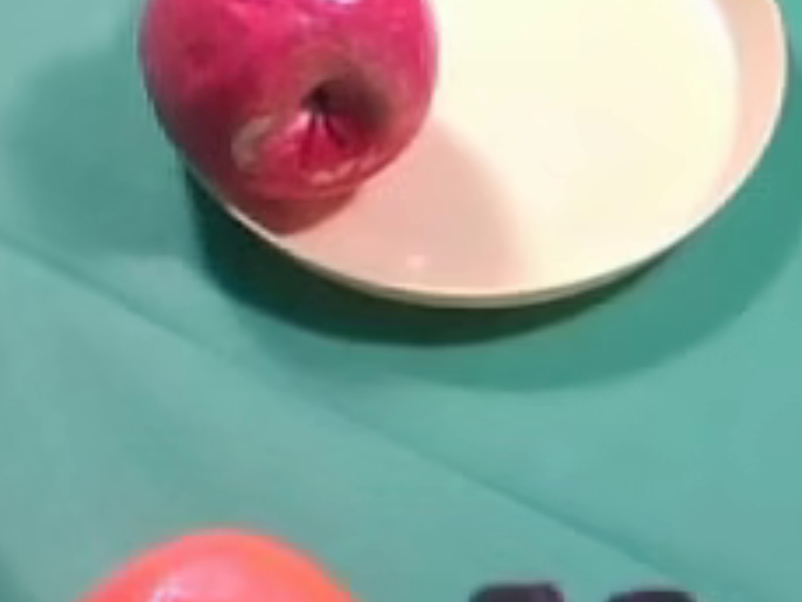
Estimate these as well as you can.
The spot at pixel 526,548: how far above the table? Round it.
around 0.00 metres
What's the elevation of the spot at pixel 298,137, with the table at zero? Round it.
around 0.05 metres
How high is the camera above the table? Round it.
around 0.40 metres
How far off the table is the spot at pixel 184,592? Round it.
around 0.06 metres
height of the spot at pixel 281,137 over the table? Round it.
around 0.05 metres
